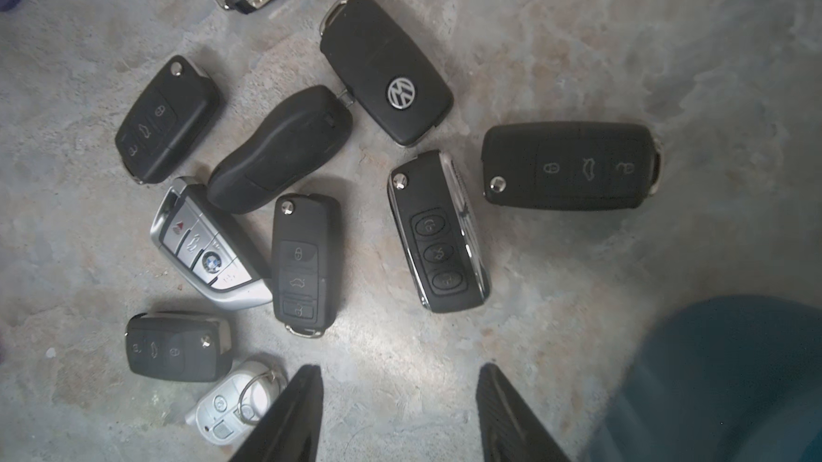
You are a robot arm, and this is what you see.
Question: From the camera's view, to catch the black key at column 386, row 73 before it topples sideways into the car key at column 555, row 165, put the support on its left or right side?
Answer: right

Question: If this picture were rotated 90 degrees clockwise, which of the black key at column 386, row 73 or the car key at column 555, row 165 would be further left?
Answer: the car key

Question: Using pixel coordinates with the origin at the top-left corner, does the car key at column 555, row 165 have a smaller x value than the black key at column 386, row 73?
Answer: no

